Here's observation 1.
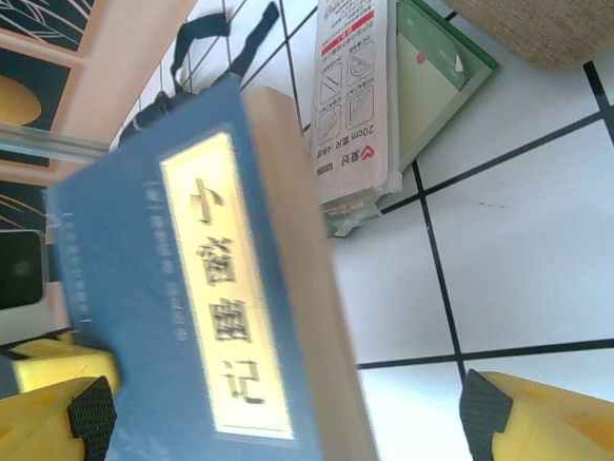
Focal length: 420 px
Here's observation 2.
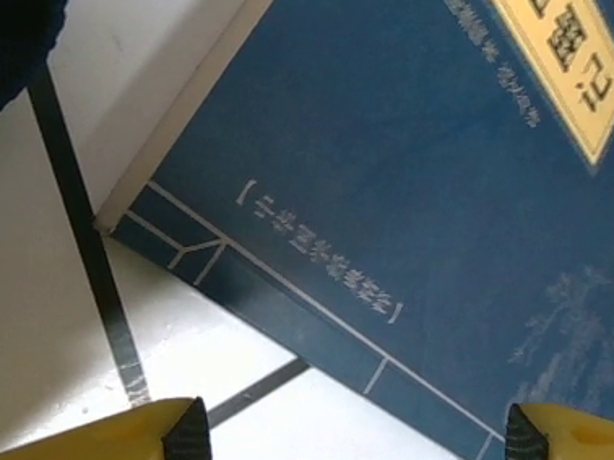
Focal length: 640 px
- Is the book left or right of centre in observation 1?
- Left
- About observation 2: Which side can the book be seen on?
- Right
